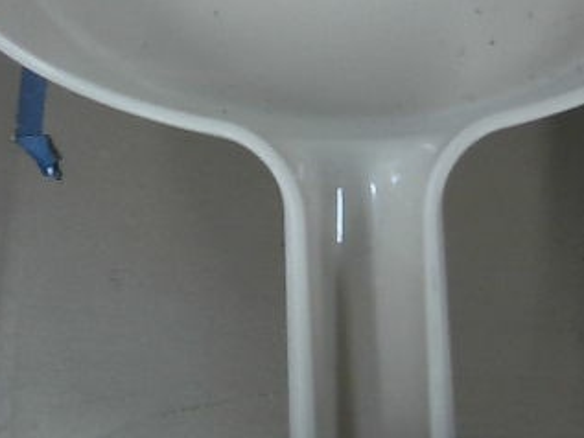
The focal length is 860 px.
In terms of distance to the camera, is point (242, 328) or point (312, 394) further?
point (242, 328)

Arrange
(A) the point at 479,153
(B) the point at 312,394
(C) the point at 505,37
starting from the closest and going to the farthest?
(B) the point at 312,394 → (C) the point at 505,37 → (A) the point at 479,153

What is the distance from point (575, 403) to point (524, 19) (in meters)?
0.135

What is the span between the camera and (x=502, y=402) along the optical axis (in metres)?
0.284

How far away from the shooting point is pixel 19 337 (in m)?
0.301

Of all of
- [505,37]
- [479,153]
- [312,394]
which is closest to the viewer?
[312,394]

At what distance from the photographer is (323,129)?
6.61 inches

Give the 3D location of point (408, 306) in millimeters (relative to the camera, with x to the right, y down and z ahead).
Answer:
(21, 16, 156)

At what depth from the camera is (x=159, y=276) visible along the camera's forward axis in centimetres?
29.6

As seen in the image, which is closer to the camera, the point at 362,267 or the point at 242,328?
the point at 362,267

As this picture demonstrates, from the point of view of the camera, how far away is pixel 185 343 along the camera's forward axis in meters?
0.295

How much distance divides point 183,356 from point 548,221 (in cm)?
13.1

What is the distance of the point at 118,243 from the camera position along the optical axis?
0.298 m

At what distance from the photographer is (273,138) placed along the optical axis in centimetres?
16.5

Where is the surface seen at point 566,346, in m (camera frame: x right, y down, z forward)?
(0.090, 0.042, 0.283)

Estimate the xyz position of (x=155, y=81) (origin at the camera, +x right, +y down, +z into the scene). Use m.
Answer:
(-0.034, -0.034, 0.214)

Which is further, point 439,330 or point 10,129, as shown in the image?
point 10,129

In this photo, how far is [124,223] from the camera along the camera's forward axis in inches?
11.74

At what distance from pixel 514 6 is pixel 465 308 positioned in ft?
0.361

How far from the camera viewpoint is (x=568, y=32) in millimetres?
211

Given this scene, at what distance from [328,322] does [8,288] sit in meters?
0.179

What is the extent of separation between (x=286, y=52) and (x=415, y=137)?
0.069 m

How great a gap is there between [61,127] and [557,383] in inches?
7.48
